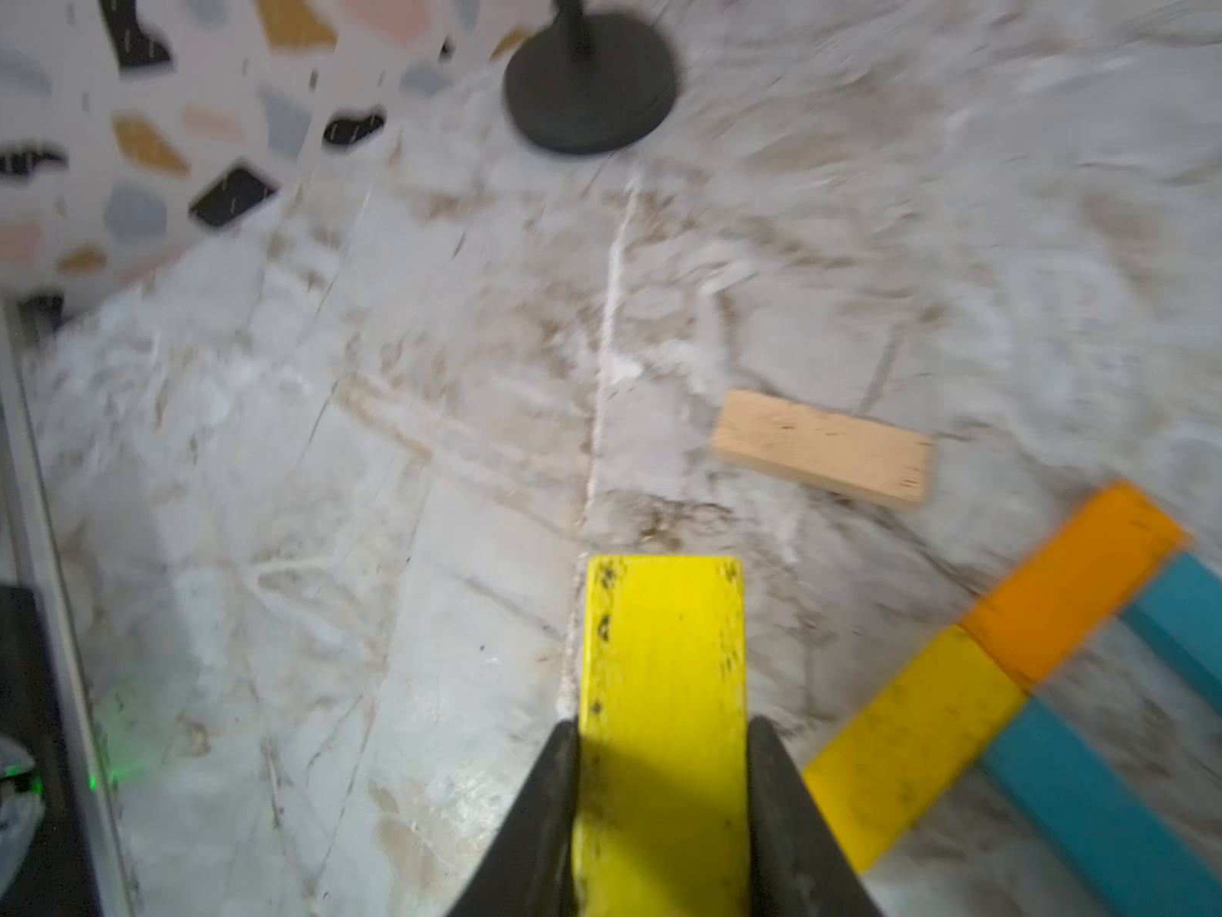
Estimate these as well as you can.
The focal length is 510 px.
how long is the orange block @ <1115, 542>
In centimetres, please.
About 8.6 centimetres.
How distant is the teal plank @ <1191, 600> from the yellow plank @ <662, 854>? In centimetres, please.
Looks like 21.6 centimetres.
Report the depth value at the teal plank @ <1191, 600>. In centimetres, please.
Around 18.3 centimetres.
